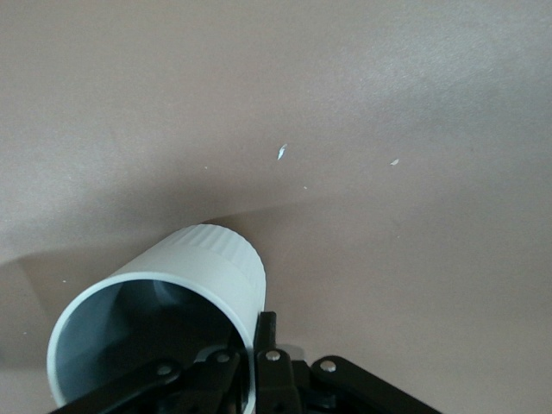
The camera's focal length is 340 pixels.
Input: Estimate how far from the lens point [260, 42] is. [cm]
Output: Around 19.6 centimetres.
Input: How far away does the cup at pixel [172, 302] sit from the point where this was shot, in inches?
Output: 8.6 inches, roughly.
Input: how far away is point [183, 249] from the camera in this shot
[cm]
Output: 16.5 centimetres.
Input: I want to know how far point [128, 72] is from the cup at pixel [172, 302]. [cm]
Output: Roughly 14.7 centimetres in a straight line.
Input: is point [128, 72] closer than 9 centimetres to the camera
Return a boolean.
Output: false
